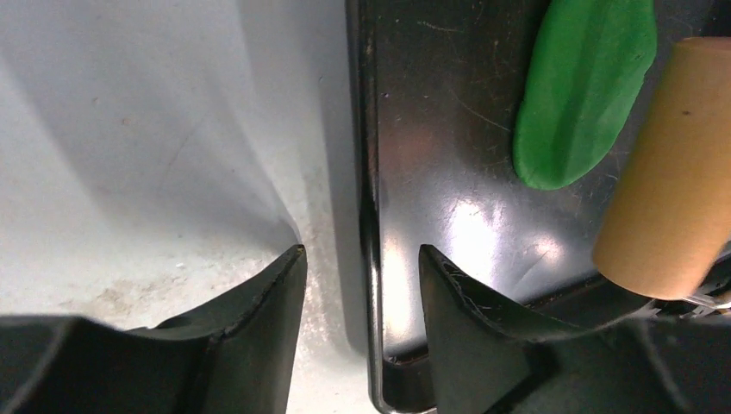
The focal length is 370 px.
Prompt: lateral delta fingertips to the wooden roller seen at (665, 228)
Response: right by 115 millimeters

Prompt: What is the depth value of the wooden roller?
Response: around 139 millimeters

